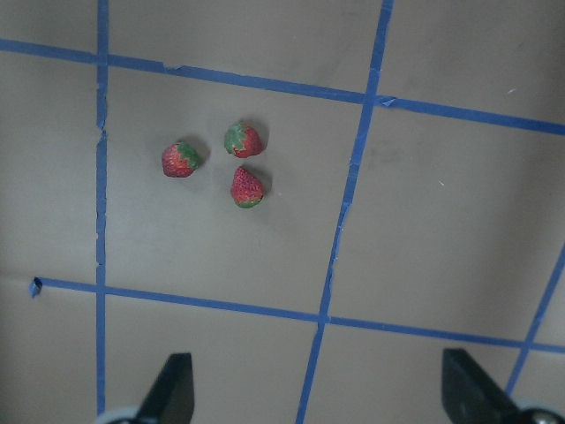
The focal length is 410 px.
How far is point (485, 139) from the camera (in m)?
0.387
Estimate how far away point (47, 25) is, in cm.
35.6
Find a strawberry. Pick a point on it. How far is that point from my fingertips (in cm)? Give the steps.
Where the fingertips would meet: at (315, 360), depth ≈ 16.0 cm
Strawberry: at (248, 193), depth ≈ 37.7 cm
Forward = object depth - fingertip depth = 37.7 - 16.0 = 21.7 cm
Right of the fingertips ≈ -4.5 cm
Down from the fingertips ≈ -7.6 cm
Distance = sqrt(forward^2 + right^2 + down^2) = sqrt(21.7^2 + (-4.5)^2 + (-7.6)^2) = 23.4 cm
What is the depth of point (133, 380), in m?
0.483
